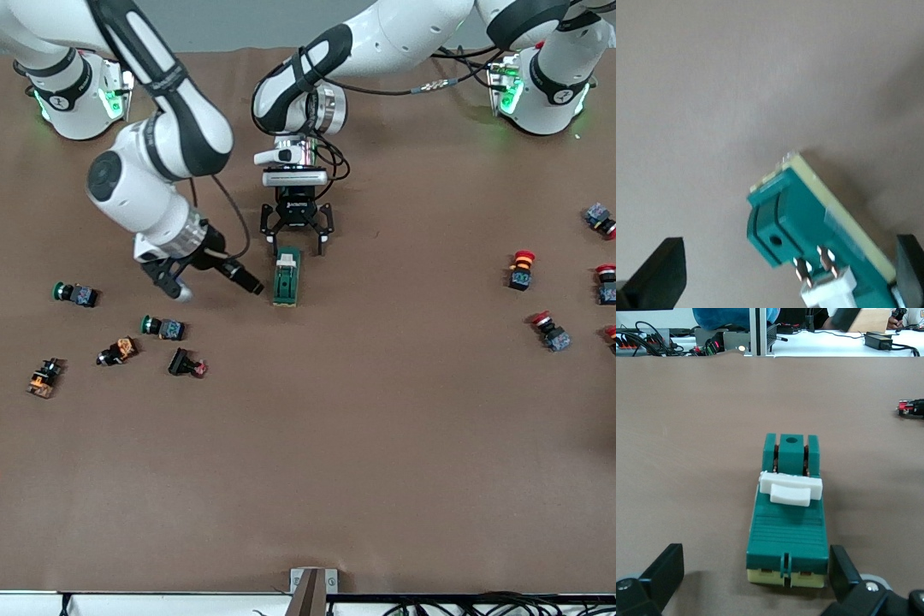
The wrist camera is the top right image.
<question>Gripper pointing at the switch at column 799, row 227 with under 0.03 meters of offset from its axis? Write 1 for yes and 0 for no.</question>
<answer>1</answer>
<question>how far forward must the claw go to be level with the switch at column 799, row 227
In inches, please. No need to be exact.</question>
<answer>Approx. 2 inches.</answer>
